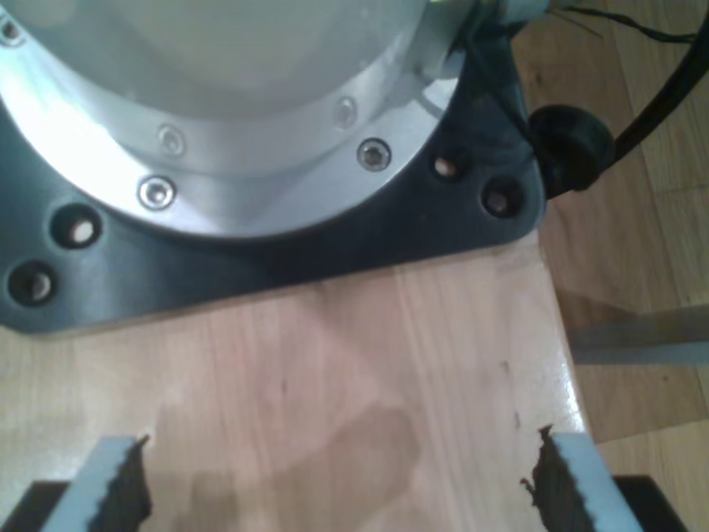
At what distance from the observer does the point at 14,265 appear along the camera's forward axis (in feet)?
0.558

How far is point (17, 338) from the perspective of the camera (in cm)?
17.2

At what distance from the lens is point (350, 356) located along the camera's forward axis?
0.590 feet

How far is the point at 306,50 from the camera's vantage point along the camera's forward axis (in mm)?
122

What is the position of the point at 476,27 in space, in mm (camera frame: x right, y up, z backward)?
(28, 57, -159)

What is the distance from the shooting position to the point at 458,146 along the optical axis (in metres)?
0.186

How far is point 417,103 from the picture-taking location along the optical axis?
0.173 meters

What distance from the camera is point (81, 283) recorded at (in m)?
0.172

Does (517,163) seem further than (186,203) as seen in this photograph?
Yes

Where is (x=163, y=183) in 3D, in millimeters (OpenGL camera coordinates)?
(-47, 21, -165)

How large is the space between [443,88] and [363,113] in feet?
0.081

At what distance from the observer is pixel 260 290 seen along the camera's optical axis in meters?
0.176

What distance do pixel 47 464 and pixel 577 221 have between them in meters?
0.888

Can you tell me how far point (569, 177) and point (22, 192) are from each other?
5.68 inches

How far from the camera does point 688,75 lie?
267 millimetres

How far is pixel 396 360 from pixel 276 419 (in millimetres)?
35

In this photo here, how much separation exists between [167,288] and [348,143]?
0.194ft

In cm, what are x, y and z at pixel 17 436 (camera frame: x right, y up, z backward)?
(-8.4, -4.1, -16.9)

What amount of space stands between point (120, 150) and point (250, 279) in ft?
0.147
